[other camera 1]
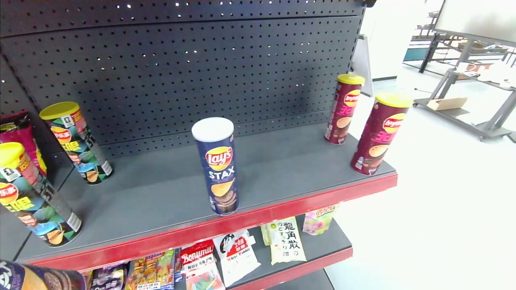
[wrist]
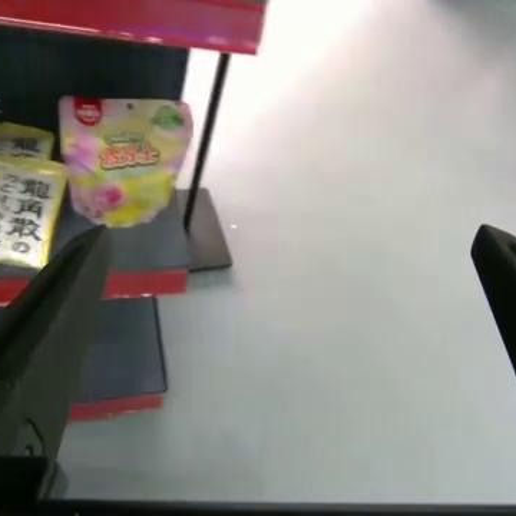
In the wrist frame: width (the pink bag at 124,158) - 6.2 in
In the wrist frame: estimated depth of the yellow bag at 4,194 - 26.9 in
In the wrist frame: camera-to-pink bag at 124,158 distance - 25.4 in
